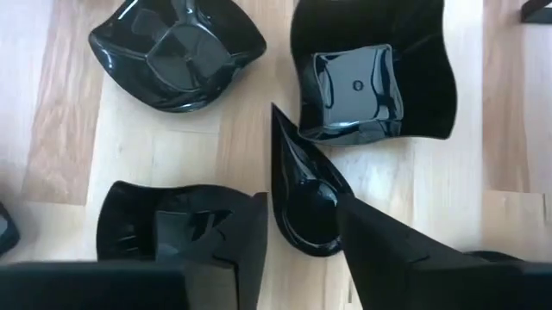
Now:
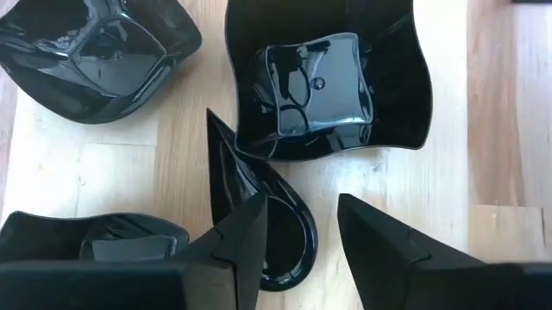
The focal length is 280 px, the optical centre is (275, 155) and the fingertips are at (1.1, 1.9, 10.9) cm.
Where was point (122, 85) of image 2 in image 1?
[191, 83]
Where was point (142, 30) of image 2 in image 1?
[212, 36]
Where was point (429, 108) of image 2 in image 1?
[455, 105]
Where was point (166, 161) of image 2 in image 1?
[227, 147]
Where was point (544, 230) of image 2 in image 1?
[545, 213]
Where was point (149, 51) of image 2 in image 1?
[216, 54]
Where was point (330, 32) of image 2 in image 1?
[369, 43]
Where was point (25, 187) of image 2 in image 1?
[107, 164]
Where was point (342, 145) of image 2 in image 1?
[380, 134]
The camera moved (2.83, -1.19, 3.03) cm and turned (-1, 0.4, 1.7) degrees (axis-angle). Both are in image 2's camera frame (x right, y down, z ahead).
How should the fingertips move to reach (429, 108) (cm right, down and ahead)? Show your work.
In image 1: (455, 105)
Lens distortion: small
With the camera's turn undone = (455, 105) rotated by (1, -0.4, -1.7) degrees = (451, 95)
Disparity in x = 451 - 429 = 22 px
Pixels from centre = 451 - 275 = 176 px
Depth = (focal length * move right - pixels from centre * move ahead) / disparity = (280 * 2.83 - 176 * 3.03) / 22 = (792.4 - 533.28) / 22 = 259.12 / 22 = 11.8 cm
Right of the camera = (x - centre x) * depth / focal length = (429 - 275) * 11.8 / 280 = 6.5 cm
Down from the camera = (y - centre y) * depth / focal length = (108 - 155) * 11.8 / 280 = -2.0 cm
From the fingertips = (right, down, depth) - fingertips = (6.5, -2.0, 11.8) - (1.1, 1.9, 10.9) = (5.4, -3.9, 0.9) cm
Between the fingers? no
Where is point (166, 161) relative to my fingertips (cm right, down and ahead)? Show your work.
In image 1: (227, 147)
Lens distortion: small
With the camera's turn undone = (227, 147) rotated by (1, -0.4, -1.7) degrees = (225, 144)
Disparity in x = 225 - 166 = 59 px
Pixels from centre = 225 - 275 = -50 px
Depth = (focal length * move right - pixels from centre * move ahead) / disparity = (280 * 2.83 - (-50) * 3.03) / 59 = (792.4 - (-151.5)) / 59 = 943.9 / 59 = 16.0 cm
Right of the camera = (x - centre x) * depth / focal length = (166 - 275) * 16.0 / 280 = -6.2 cm
Down from the camera = (y - centre y) * depth / focal length = (161 - 155) * 16.0 / 280 = 0.3 cm
From the fingertips = (right, down, depth) - fingertips = (-6.2, 0.3, 16.0) - (1.1, 1.9, 10.9) = (-7.3, -1.6, 5.1) cm
Between the fingers? no
